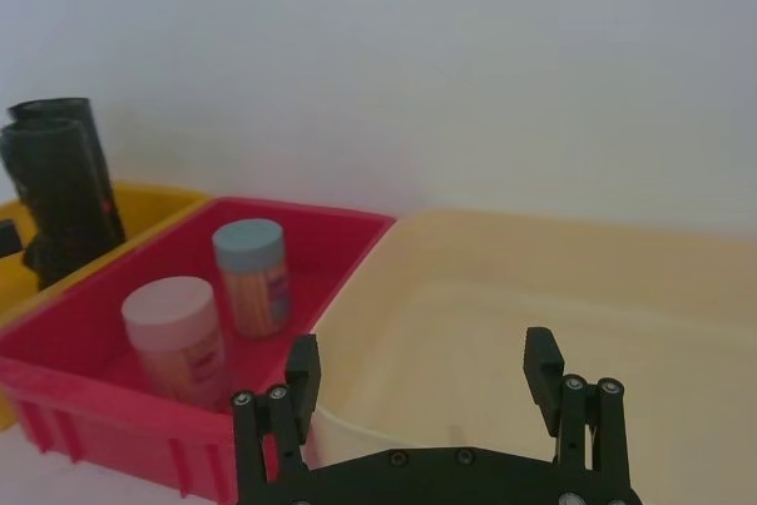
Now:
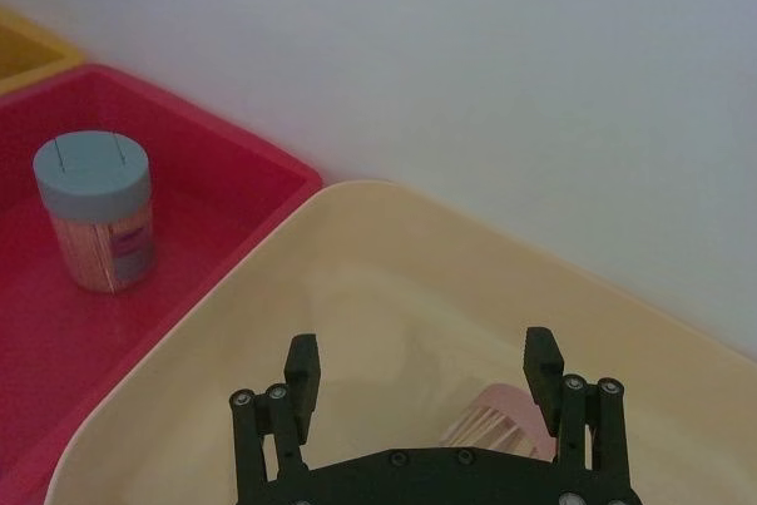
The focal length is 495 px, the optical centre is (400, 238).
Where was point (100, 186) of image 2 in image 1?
[258, 243]
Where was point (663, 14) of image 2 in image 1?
[575, 34]
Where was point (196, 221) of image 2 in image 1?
[309, 285]
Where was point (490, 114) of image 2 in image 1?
[495, 135]
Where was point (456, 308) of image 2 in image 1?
[522, 293]
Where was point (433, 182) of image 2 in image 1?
[472, 200]
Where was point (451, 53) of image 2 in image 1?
[457, 105]
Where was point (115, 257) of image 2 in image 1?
[269, 301]
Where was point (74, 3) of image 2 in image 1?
[200, 165]
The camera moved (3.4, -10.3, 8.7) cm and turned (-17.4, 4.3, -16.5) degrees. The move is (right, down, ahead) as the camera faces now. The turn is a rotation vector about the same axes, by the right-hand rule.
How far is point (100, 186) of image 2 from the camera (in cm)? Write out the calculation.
Match in image 1: (258, 243)
Lens distortion: small
With the camera's turn undone = (258, 243) rotated by (17.4, -4.3, 16.5) degrees = (235, 38)
Parallax in y = 38 − 186 = -148 px
Pixels from centre = 38 − 238 = -200 px
Depth = (focal length × move down − pixels from centre × move ahead) / parallax = (495 × (-10.3) − (-200) × 8.7) / (-148) = (-5098.5 − (-1740)) / (-148) = -3358.5 / (-148) = 22.7 cm
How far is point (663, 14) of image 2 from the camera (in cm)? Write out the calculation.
Match in image 1: (575, 34)
Lens distortion: small
With the camera's turn undone = (575, 34) rotated by (17.4, -4.3, 16.5) degrees = (642, -94)
Parallax in y = -94 − 14 = -108 px
Pixels from centre = -94 − 238 = -332 px
Depth = (focal length × move down − pixels from centre × move ahead) / parallax = (495 × (-10.3) − (-332) × 8.7) / (-108) = (-5098.5 − (-2888.4)) / (-108) = -2210.1 / (-108) = 20.5 cm
